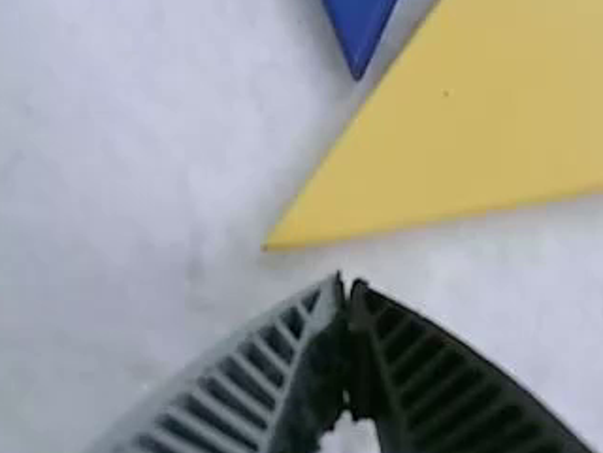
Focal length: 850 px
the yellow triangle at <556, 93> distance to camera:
12.8 centimetres.
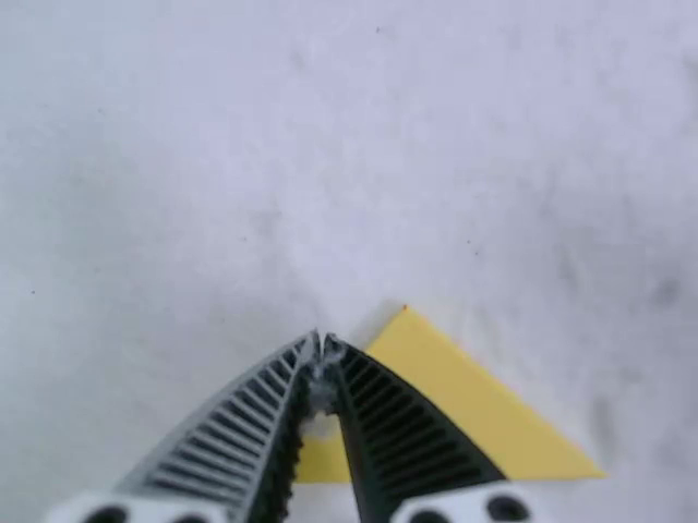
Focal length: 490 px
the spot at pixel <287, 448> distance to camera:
9.6 centimetres.
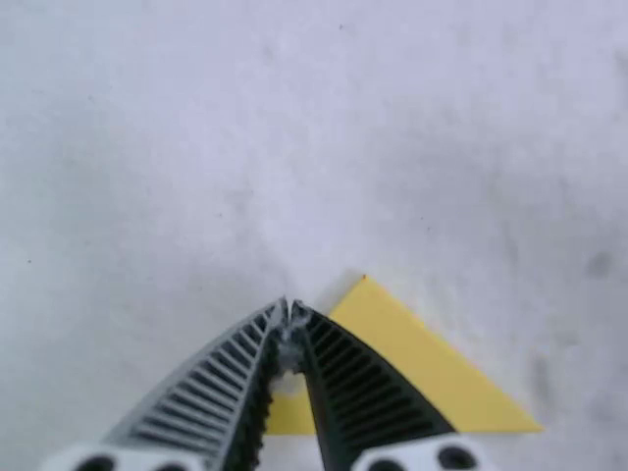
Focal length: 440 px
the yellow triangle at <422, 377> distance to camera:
13.6 centimetres.
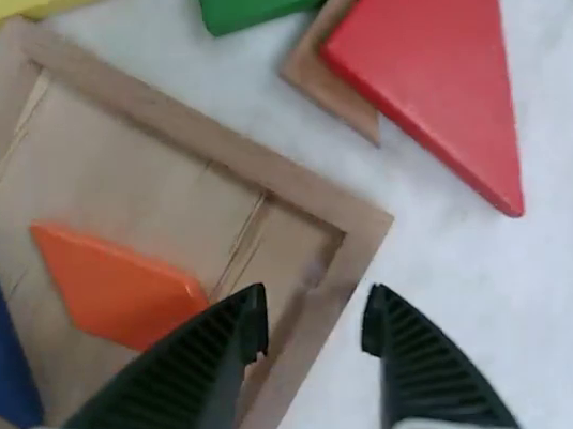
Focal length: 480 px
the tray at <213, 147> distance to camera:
13.6 centimetres.
